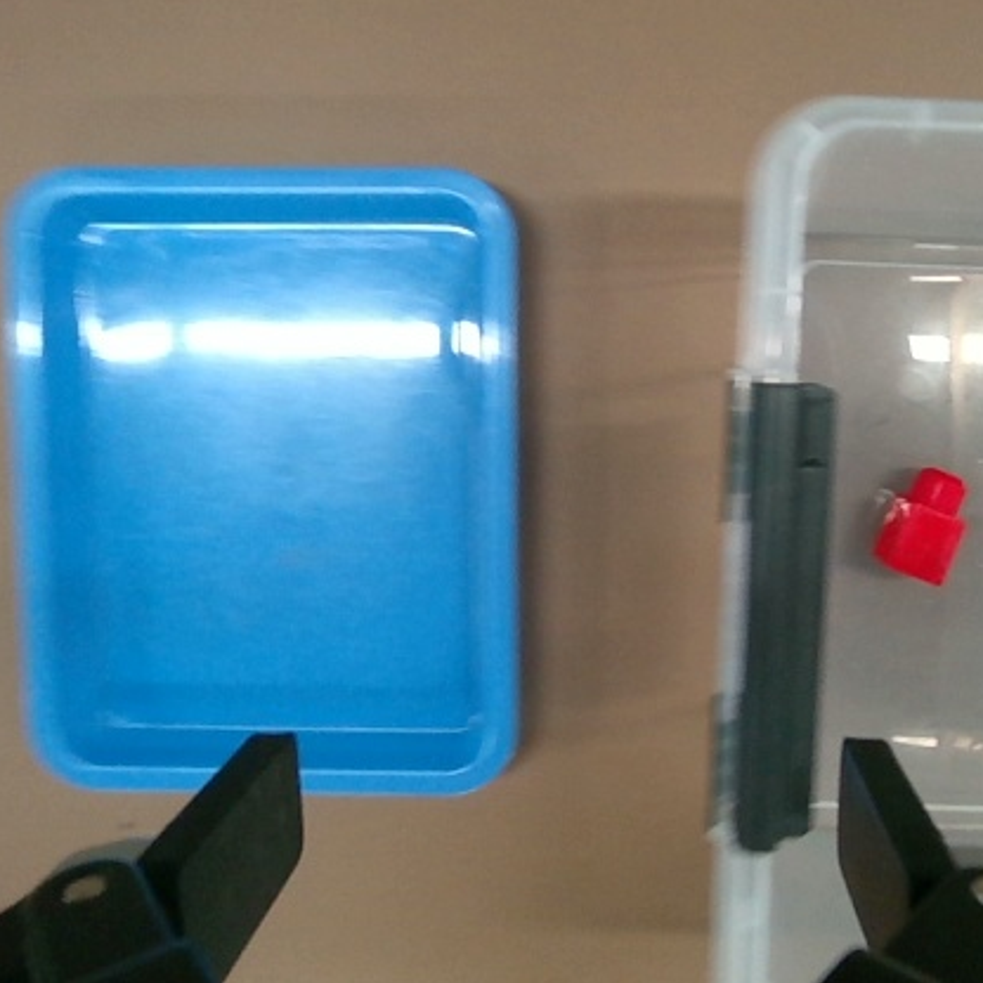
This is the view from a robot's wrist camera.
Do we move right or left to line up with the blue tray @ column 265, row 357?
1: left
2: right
1: left

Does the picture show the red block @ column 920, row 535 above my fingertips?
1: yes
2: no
1: yes

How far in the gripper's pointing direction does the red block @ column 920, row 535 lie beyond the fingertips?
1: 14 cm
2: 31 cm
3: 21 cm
2: 31 cm

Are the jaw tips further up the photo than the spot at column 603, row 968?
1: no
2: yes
2: yes

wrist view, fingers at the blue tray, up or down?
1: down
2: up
2: up

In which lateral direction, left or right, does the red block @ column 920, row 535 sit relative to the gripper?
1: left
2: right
2: right

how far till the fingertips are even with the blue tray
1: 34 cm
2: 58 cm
1: 34 cm

